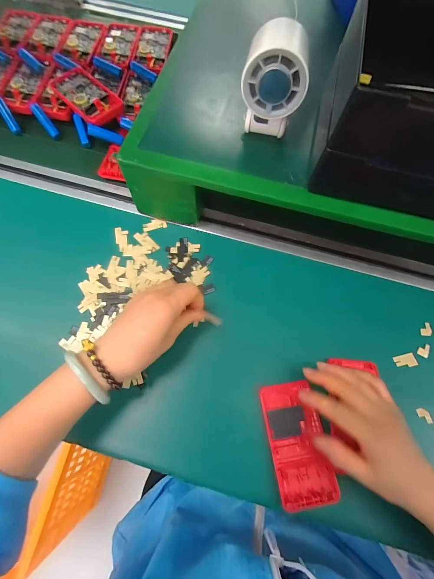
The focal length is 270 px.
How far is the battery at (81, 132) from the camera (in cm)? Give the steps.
Edge pixels: (76, 114), (87, 148)
True size ≈ 5.7 cm
Size in pixels = √((87 − 76)² + (148 − 114)²) = 36 px
Distance = focal length × true size / size in pixels = 270 × 5.7 / 36 = 42.8 cm
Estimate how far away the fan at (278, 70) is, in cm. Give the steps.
Edge pixels: (285, 16), (265, 134)
True size ≈ 12.4 cm
Size in pixels = √((285 − 265)² + (134 − 16)²) = 120 px
Distance = focal length × true size / size in pixels = 270 × 12.4 / 120 = 27.9 cm
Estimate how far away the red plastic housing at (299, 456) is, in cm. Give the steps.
Edge pixels: (284, 383), (313, 509)
True size ≈ 14.5 cm
Size in pixels = √((313 − 284)² + (509 − 383)²) = 129 px
Distance = focal length × true size / size in pixels = 270 × 14.5 / 129 = 30.3 cm
